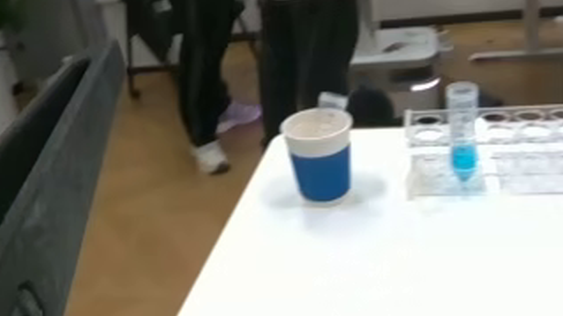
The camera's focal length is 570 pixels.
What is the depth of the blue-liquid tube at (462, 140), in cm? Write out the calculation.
Physical span ≈ 10.6 cm
Endpoints: (462, 83), (462, 180)
Span in the image = 180 - 83 = 97 px
Distance = focal length · physical span / span in the image = 570 · 10.6 / 97 = 62.3 cm
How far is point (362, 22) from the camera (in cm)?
230.2
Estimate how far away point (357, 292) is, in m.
0.510
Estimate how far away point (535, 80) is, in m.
2.619
